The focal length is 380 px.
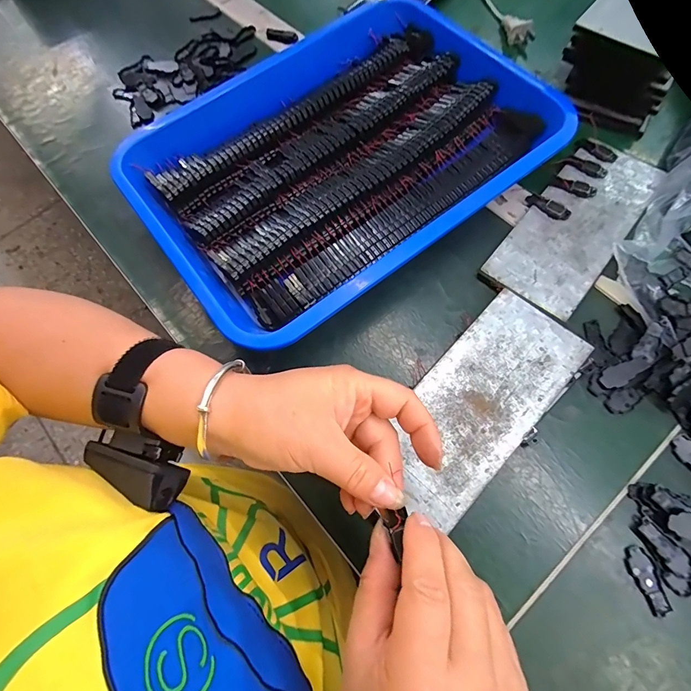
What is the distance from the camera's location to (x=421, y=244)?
297 mm

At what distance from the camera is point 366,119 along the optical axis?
36.1cm

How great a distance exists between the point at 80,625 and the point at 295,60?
0.470m

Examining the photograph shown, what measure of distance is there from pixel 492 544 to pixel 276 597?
0.159 metres

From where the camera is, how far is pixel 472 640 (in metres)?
0.158

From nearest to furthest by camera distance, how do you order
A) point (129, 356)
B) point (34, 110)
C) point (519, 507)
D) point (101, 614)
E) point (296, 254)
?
1. point (101, 614)
2. point (129, 356)
3. point (519, 507)
4. point (296, 254)
5. point (34, 110)

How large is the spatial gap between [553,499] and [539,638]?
8.5 cm

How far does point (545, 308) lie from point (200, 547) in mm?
306

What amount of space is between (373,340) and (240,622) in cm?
20.9

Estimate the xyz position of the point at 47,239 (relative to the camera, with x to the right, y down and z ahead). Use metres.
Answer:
(-1.167, -0.414, 1.460)

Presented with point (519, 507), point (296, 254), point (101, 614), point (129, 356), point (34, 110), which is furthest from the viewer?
point (34, 110)

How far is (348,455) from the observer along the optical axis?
196mm

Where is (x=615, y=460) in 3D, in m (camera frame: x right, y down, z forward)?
(0.196, 0.084, 0.281)

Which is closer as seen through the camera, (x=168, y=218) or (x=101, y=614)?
(x=101, y=614)

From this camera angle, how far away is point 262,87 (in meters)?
0.383

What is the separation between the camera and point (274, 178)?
34.2 centimetres

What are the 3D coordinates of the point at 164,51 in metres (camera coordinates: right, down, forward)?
(-0.219, -0.355, 0.454)

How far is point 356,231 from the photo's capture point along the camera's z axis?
0.333 m

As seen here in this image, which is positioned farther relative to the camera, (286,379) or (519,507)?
(519,507)

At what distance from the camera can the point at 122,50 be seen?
459 millimetres

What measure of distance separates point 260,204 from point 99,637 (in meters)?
0.310

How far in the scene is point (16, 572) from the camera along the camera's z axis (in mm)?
159

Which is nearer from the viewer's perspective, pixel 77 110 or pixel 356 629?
pixel 356 629
